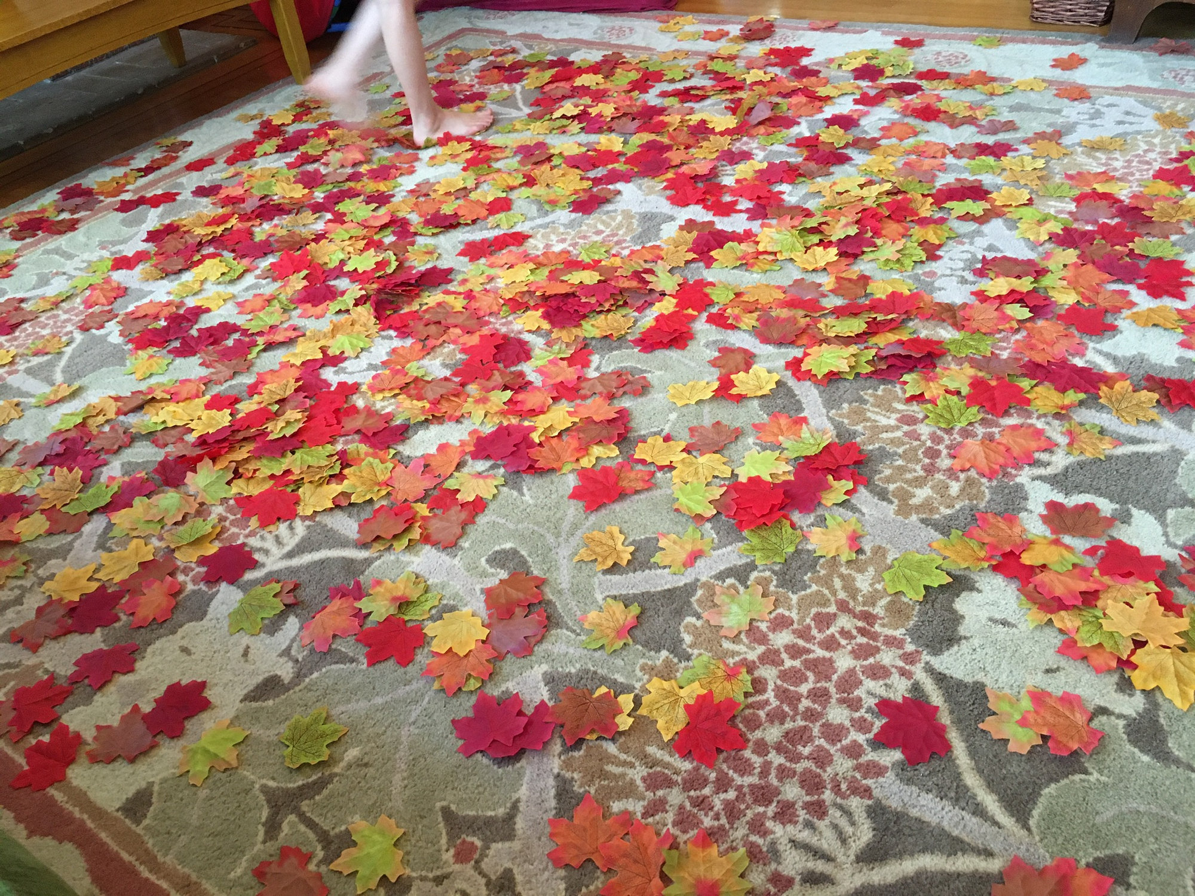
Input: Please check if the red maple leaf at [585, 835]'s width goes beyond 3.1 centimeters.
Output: Yes.
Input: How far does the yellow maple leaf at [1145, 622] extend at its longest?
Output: Maybe 7.4 centimeters.
